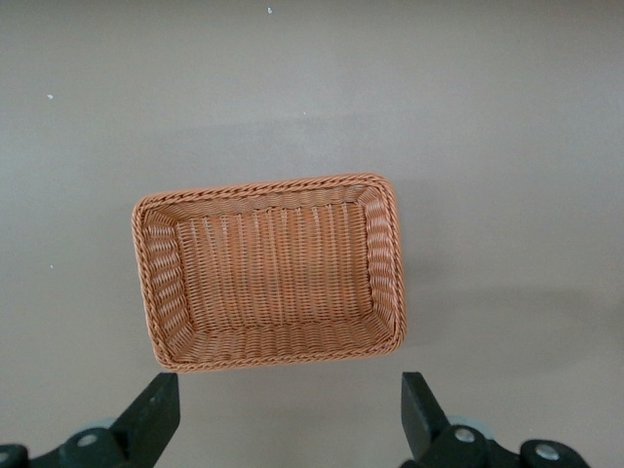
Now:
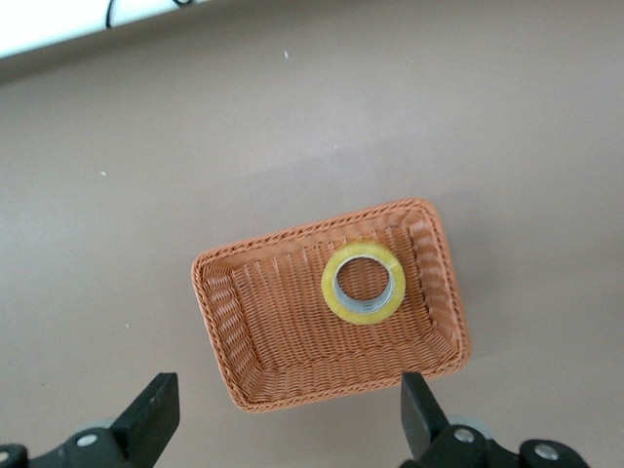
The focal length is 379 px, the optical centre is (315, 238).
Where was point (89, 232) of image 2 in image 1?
[23, 157]
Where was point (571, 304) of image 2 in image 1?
[504, 305]
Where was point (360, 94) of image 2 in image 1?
[337, 65]
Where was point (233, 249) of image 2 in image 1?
[181, 196]
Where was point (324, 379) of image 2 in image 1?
[255, 347]
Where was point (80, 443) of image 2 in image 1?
on the gripper
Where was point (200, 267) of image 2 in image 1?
[142, 211]
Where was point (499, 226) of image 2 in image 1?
[450, 220]
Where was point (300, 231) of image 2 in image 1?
[255, 189]
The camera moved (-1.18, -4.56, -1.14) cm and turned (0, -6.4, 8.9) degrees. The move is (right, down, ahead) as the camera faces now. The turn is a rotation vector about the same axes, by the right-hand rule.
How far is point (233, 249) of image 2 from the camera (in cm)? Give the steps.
Same point in image 1: (181, 196)
Lens distortion: small
Corrected for the turn = (181, 196) rotated by (0, 6.4, -8.9) degrees = (222, 215)
Disparity in y = 215 - 249 = -34 px
Pixels from centre = 215 - 238 = -23 px
Depth = (focal length × move down - pixels from centre × move ahead) / disparity = (379 × (-4.56) - (-23) × (-1.14)) / (-34) = (-1728.24 - 26.22) / (-34) = -1754.46 / (-34) = 51.6 cm
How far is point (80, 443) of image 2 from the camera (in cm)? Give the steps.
Same point in image 1: it moves with the camera, so can't triangulate
Estimated depth ≈ 10.2 cm
